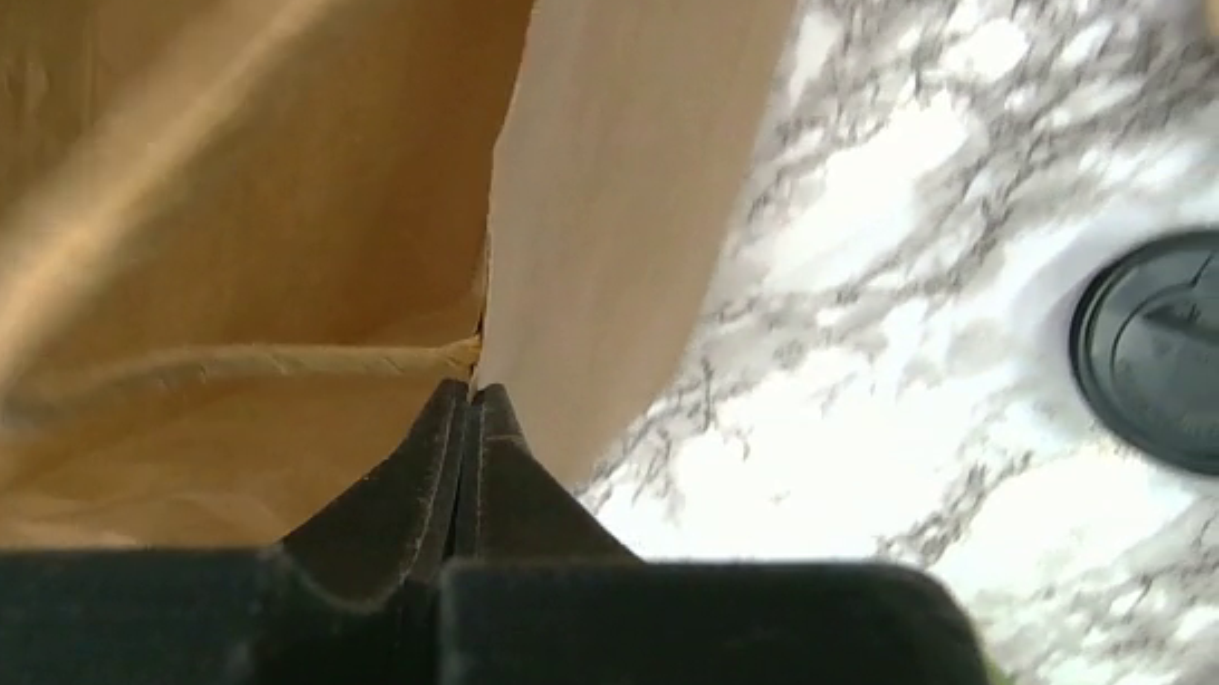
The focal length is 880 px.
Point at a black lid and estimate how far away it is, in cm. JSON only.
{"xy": [1146, 313], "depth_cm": 33.0}
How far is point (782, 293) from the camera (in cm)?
41.0
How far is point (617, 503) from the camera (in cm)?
46.1
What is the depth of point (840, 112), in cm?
38.9
